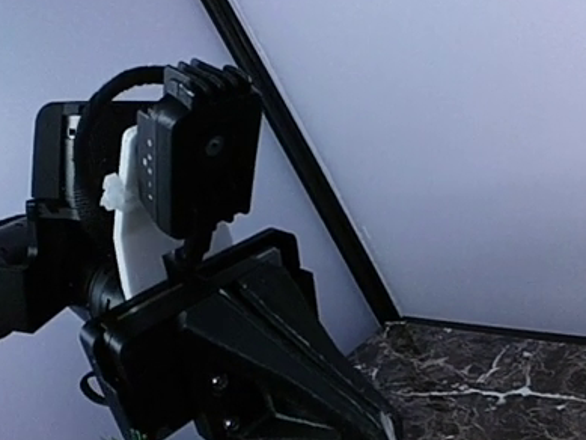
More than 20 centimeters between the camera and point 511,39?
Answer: Yes
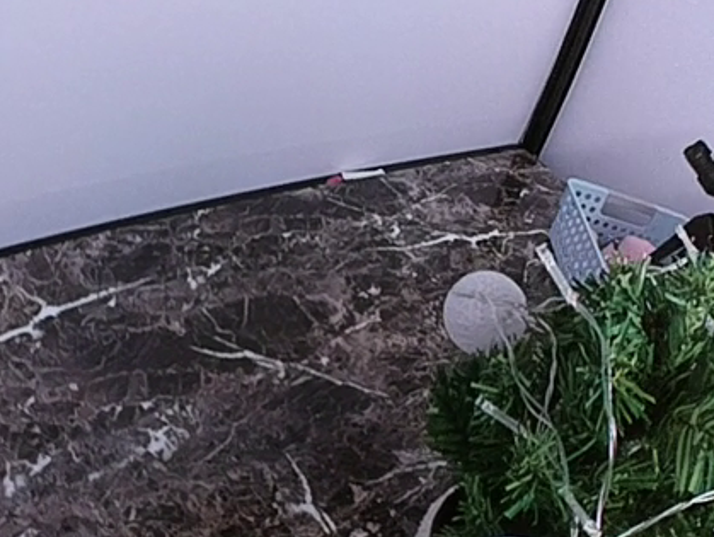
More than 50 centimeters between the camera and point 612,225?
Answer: Yes
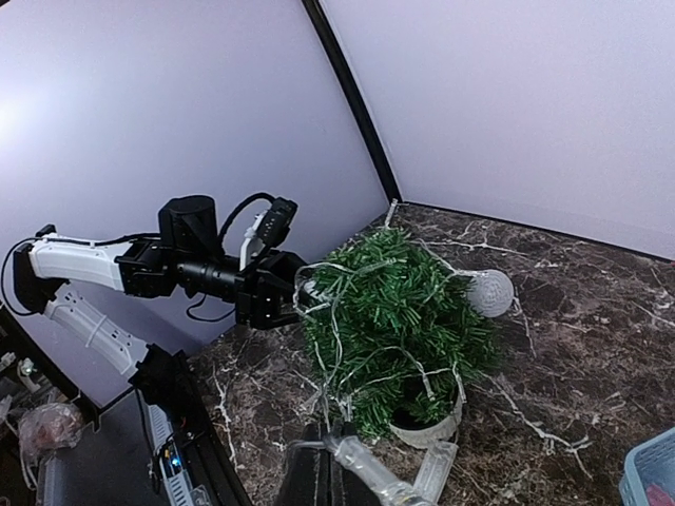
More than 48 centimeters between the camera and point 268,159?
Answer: Yes
